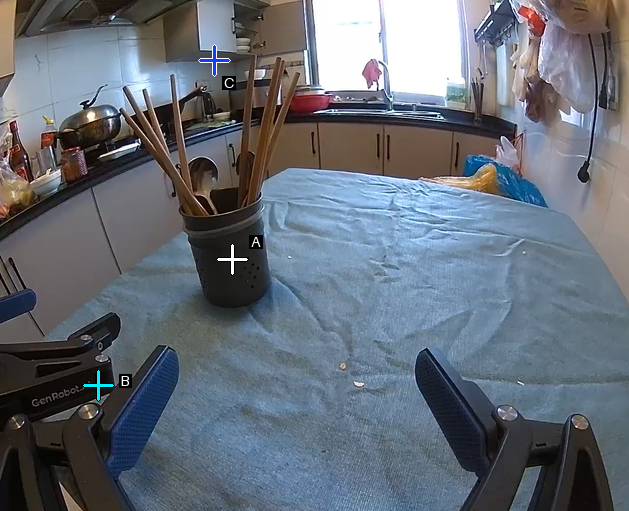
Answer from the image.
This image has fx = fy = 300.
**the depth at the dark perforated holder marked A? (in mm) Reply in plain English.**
In this image, the depth of the dark perforated holder marked A is roughly 262 mm.

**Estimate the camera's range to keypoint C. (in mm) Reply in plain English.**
The estimated depth of keypoint C from the camera is 1749 mm.

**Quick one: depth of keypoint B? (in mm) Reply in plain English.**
The camera sees keypoint B at a depth of 105 mm.

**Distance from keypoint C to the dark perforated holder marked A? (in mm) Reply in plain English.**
The Euclidean distance from the dark perforated holder marked A to keypoint C measures 2166 mm.

